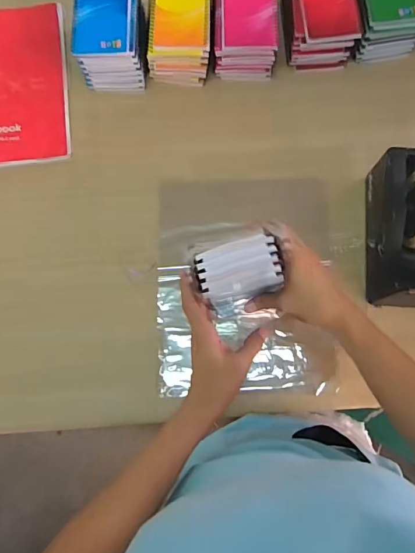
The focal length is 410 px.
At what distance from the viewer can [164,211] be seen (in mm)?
652

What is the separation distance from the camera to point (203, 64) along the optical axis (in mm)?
638

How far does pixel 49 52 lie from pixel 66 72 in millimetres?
47

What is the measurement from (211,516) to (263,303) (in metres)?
0.27

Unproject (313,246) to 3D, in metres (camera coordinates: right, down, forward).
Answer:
(0.163, -0.046, 0.630)

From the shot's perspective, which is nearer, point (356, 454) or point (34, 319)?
point (356, 454)

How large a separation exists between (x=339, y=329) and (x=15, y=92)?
63.7 cm

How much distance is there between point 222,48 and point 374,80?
0.820 ft

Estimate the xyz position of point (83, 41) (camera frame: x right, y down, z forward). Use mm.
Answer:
(-185, -351, 611)

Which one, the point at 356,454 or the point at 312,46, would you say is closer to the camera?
the point at 356,454

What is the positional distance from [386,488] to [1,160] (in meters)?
0.68

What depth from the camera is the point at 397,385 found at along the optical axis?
0.39 meters

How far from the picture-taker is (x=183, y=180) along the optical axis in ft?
2.16

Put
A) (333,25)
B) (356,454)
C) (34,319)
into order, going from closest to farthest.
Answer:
(356,454), (333,25), (34,319)

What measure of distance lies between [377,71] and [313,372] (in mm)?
494

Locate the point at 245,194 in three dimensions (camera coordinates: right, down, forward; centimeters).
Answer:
(6.1, -13.0, 65.3)

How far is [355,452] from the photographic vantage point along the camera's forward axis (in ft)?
1.48

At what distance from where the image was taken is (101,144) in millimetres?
659

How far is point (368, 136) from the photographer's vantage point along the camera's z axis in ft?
2.10

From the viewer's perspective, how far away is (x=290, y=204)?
0.64 metres

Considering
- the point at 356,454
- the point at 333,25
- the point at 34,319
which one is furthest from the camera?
the point at 34,319

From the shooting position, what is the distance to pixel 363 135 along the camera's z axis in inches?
25.20
